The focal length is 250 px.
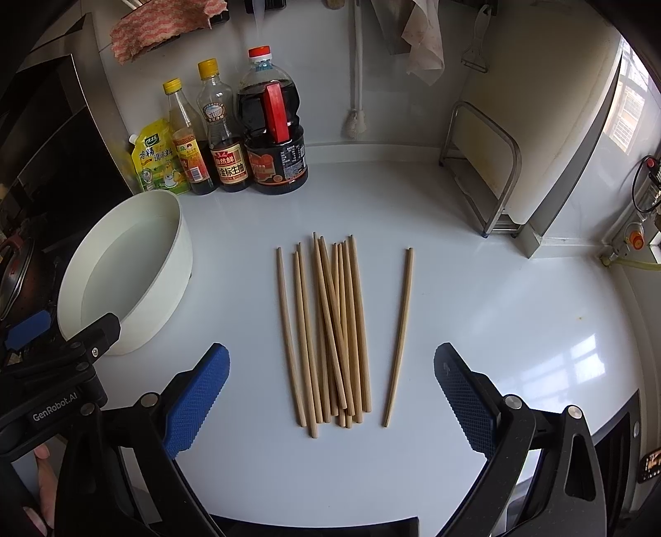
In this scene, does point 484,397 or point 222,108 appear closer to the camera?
point 484,397

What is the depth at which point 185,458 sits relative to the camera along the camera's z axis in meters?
0.203

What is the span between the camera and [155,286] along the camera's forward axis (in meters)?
0.242

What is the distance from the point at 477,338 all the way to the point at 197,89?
1.972 feet

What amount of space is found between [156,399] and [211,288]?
0.942 ft

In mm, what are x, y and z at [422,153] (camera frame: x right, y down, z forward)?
(189, -269, 464)

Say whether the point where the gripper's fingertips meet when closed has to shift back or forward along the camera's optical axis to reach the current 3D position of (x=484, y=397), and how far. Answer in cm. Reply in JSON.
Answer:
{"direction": "back", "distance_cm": 6.1}

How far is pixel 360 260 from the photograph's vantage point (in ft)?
1.138

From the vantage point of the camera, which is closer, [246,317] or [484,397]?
[484,397]

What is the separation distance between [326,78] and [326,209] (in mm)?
245

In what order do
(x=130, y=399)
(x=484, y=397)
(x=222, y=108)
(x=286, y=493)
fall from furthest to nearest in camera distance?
(x=222, y=108) > (x=130, y=399) > (x=286, y=493) > (x=484, y=397)

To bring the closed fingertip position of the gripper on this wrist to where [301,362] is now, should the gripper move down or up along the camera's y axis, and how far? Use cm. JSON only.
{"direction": "down", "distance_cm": 5.4}

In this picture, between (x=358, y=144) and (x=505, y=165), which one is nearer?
(x=505, y=165)

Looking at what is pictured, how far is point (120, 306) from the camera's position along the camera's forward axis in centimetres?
28.9

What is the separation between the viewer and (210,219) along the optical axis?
1.332ft

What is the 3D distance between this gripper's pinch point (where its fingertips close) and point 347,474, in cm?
17.7

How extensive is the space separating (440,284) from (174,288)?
0.353 metres

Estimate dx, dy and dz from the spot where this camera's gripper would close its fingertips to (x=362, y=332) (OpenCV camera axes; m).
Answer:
(0.033, 0.022, 0.156)

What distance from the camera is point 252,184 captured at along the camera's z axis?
45.3cm

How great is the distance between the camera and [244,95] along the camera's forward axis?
0.280m

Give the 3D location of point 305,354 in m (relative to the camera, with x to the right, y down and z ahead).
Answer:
(-0.030, 0.081, 0.274)

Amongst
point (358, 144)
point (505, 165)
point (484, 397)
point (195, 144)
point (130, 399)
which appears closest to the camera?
point (484, 397)

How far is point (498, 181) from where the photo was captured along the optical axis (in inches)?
12.06

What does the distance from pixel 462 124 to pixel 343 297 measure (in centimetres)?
38.4

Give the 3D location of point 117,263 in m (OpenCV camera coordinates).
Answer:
(-0.385, -0.032, 0.334)

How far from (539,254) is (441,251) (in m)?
0.196

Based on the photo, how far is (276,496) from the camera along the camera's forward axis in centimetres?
18.9
